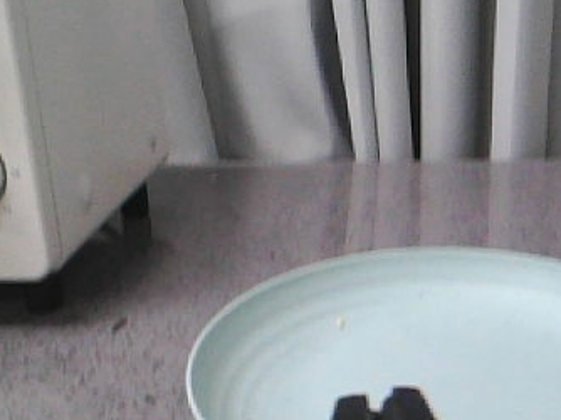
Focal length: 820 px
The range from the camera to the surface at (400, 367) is 0.34 m.
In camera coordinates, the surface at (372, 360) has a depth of 0.34 m.
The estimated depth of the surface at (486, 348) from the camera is 0.35 m.
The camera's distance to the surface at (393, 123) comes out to 0.67 m.
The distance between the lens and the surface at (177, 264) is 0.47 m.
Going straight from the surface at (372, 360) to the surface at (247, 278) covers 0.12 m.
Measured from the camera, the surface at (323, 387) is 0.33 m away.
